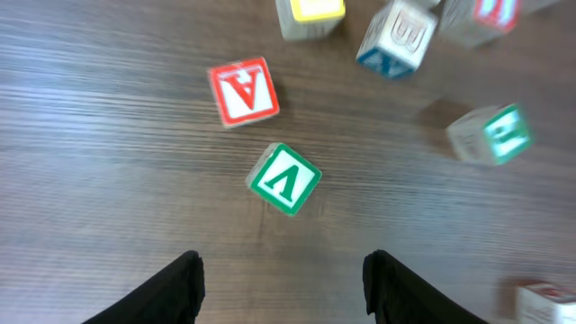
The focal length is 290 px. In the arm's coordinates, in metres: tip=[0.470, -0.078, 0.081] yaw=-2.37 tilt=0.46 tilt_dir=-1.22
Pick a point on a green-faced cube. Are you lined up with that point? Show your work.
Green-faced cube: at (283, 179)
Spot straight below the gripper: (258, 210)
Gap right in the image ≈ 0.010 m
Gap up in the image ≈ 0.022 m
Image right, in the arm's axes = (cos(yaw), sin(yaw)) = (cos(-2.37), sin(-2.37)) = (-0.717, -0.697)
Image up, in the arm's axes = (-sin(yaw), cos(yaw)) = (0.697, -0.717)
Move = gap right · image right + gap up · image up = 0.010 · (-0.717, -0.697) + 0.022 · (0.697, -0.717) = (0.008, -0.023) m
Goal = tip + move = (0.470, -0.078) + (0.008, -0.023) = (0.478, -0.101) m
Distance to move = √(0.008² + (-0.023)²) = 0.024 m
Lined up (within 0.02 m)? 0.024 ≥ 0.02, so no
